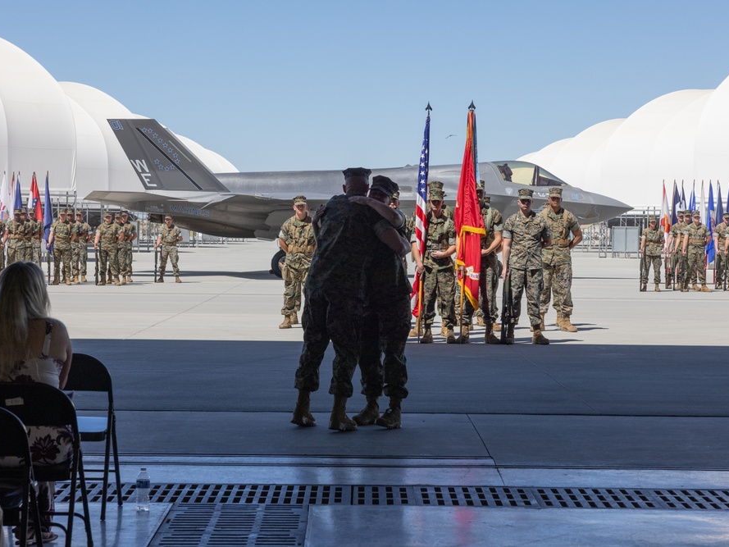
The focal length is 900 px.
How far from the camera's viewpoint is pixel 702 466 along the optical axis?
5.48 metres

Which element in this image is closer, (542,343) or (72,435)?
(72,435)

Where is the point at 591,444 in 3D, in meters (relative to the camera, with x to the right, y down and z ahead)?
(1.52, 1.14, 6.05)

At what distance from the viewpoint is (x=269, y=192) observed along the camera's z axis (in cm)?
2717

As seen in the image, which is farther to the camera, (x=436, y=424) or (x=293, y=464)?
(x=436, y=424)

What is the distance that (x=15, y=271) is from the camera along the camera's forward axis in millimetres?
4080

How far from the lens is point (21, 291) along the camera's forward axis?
4.03 m

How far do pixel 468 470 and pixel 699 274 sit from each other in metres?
20.1

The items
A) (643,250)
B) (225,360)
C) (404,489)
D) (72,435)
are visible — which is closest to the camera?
(72,435)

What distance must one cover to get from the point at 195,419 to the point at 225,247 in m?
56.1

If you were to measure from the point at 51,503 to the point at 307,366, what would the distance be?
244 cm

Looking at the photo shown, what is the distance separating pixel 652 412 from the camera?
711cm

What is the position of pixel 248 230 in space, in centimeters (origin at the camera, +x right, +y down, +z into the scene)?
(-349, -128, 2704)

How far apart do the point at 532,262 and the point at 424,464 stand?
644 centimetres

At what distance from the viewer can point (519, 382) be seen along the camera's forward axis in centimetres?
851

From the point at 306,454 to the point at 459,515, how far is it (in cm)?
146

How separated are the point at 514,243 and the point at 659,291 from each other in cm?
1180

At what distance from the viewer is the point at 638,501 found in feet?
15.7

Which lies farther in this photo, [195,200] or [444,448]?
[195,200]

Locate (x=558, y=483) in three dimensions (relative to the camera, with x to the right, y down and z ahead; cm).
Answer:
(110, 118, 510)

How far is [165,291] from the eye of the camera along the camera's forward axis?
66.8ft

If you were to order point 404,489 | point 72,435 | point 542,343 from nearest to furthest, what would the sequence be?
point 72,435, point 404,489, point 542,343

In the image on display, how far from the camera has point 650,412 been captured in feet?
23.3
